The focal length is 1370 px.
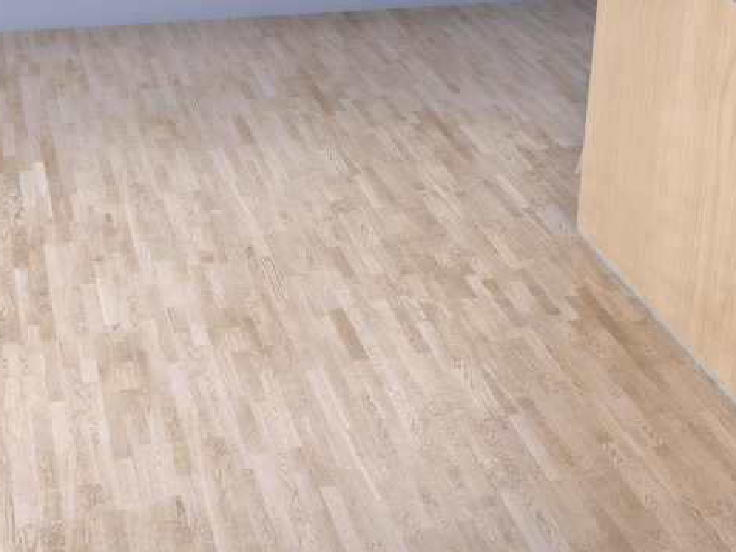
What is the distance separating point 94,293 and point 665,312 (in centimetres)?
117

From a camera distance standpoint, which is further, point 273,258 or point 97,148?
point 97,148

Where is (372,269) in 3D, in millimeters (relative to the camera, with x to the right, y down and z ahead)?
(11, -16, 2975)

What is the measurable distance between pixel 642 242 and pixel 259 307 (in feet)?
2.63

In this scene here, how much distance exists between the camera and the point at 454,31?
14.5 feet

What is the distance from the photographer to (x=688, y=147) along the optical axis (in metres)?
2.58

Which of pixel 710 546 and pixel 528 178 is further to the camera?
pixel 528 178

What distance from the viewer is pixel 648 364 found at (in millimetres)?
2656

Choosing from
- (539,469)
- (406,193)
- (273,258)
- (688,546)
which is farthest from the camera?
(406,193)

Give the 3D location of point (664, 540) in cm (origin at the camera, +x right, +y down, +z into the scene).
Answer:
(47, 42, 220)

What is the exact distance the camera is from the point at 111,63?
4.07m

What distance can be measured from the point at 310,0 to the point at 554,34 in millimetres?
818

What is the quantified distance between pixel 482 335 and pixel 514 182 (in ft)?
2.45

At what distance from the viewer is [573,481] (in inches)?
91.7

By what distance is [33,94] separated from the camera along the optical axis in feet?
12.6

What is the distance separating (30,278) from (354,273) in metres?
0.68

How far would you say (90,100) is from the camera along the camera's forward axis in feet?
12.5

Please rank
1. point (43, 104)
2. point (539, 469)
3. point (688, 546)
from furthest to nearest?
point (43, 104), point (539, 469), point (688, 546)

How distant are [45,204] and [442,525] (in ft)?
4.72

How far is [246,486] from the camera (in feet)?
7.56

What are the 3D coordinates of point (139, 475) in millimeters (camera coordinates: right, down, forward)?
(-379, 330, 2327)

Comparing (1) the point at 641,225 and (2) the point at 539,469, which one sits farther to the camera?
(1) the point at 641,225

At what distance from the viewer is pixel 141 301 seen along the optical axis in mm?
2833
